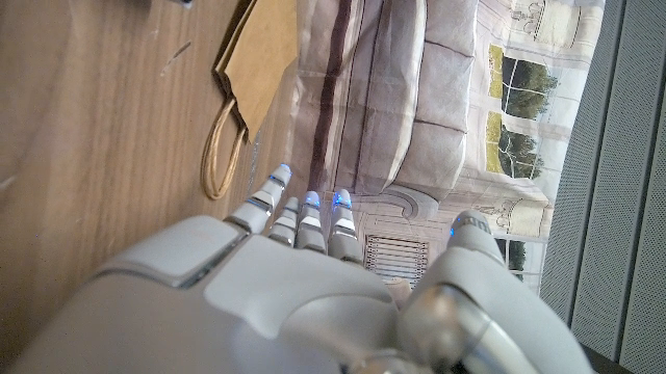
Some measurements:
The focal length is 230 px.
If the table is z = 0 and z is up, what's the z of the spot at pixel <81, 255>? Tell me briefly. Its height is 0.0 inches.
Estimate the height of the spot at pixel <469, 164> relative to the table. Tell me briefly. Its height is 18.0 inches.
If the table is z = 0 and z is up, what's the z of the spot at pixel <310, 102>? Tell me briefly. It's 1.8 inches up.
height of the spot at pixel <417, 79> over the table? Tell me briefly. It's 11.4 inches up.
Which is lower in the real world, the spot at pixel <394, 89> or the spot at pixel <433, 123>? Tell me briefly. The spot at pixel <394, 89> is lower.
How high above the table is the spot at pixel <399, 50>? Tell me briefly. It's 9.3 inches up.
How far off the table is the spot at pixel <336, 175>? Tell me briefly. It's 5.4 inches up.
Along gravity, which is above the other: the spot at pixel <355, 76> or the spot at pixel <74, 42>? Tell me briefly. The spot at pixel <355, 76> is higher.
